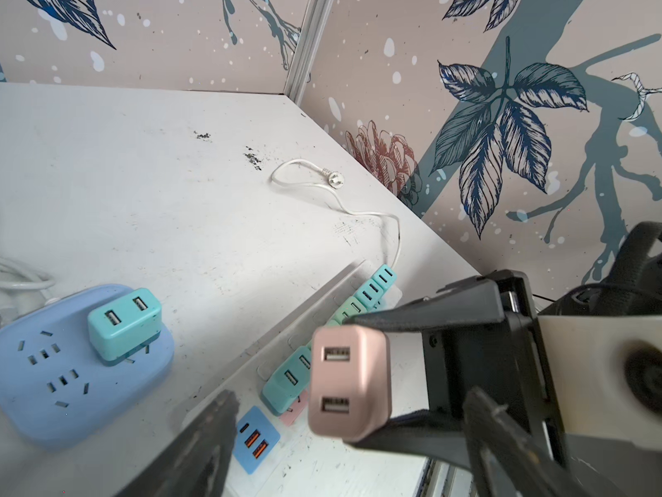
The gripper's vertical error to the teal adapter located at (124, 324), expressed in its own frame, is 5.3 cm down.
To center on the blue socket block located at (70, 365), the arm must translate left.
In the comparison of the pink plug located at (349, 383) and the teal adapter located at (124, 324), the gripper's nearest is the pink plug.
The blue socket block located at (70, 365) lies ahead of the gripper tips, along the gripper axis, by 8.9 cm.
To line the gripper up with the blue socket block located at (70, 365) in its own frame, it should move 20.8 cm left and 8.4 cm down.
